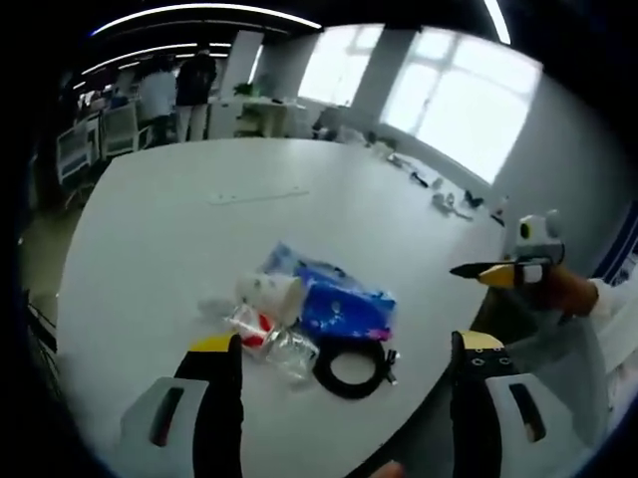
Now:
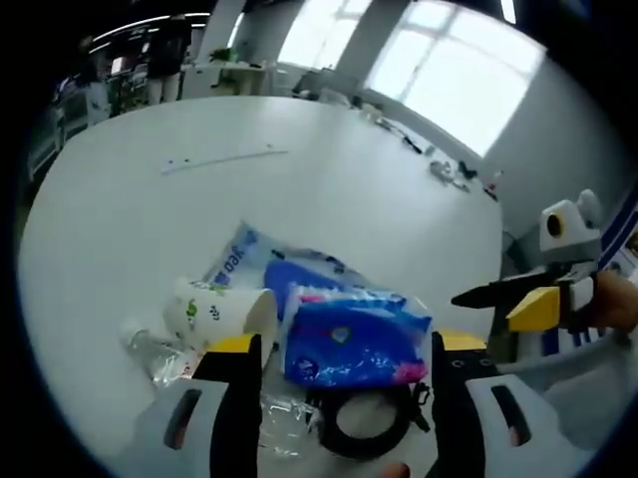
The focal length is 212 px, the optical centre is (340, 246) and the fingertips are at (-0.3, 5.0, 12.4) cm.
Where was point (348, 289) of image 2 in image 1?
[345, 286]
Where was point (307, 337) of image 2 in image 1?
[316, 306]
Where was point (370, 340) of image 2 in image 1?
[355, 312]
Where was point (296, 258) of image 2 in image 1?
[314, 267]
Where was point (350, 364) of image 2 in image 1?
[340, 325]
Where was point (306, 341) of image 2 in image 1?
[315, 308]
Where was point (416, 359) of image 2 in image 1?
[384, 328]
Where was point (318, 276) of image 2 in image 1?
[327, 278]
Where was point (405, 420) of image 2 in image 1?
[380, 374]
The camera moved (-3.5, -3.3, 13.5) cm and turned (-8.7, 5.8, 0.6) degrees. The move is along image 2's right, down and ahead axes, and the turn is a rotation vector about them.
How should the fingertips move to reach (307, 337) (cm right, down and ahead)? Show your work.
Same point in image 1: (316, 306)
Lens distortion: small
With the camera's turn undone = (316, 306) rotated by (8.7, -5.8, -0.6) degrees = (295, 273)
Disparity in y = 273 - 337 = -64 px
Pixels from centre = 273 - 246 = 27 px
Depth = (focal length * move down - pixels from centre * move ahead) / disparity = (212 * (-3.3) - 27 * 13.5) / (-64) = (-699.6 - 364.5) / (-64) = -1064.1 / (-64) = 16.6 cm
Right of the camera ~ -2.8 cm
Down from the camera ~ 7.7 cm
Offset = (right, down, depth) - fingertips = (-2.8, 7.7, 16.6) - (-0.3, 5.0, 12.4) = (-2.5, 2.7, 4.2) cm
Between the fingers? no
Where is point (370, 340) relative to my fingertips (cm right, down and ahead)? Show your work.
Same point in image 1: (355, 312)
Lens distortion: small
With the camera's turn undone = (355, 312) rotated by (8.7, -5.8, -0.6) degrees = (334, 278)
Disparity in y = 278 - 340 = -62 px
Pixels from centre = 278 - 246 = 32 px
Depth = (focal length * move down - pixels from centre * move ahead) / disparity = (212 * (-3.3) - 32 * 13.5) / (-62) = (-699.6 - 432) / (-62) = -1131.6 / (-62) = 18.3 cm
Right of the camera ~ 2.8 cm
Down from the camera ~ 8.7 cm
Offset = (right, down, depth) - fingertips = (2.8, 8.7, 18.3) - (-0.3, 5.0, 12.4) = (3.1, 3.7, 5.9) cm
Between the fingers? no
